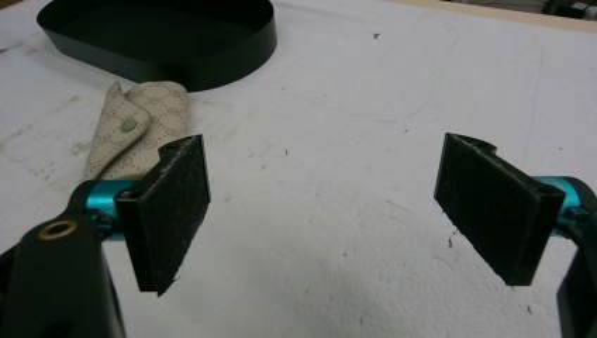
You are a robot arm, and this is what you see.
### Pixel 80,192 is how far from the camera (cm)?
8.1 centimeters

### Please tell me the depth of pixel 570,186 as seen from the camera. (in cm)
8.1 centimeters

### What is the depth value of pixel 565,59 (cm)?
26.2 centimeters

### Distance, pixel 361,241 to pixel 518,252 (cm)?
9.7 centimeters

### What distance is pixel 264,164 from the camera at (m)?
0.210 meters

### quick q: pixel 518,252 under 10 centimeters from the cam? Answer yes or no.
yes

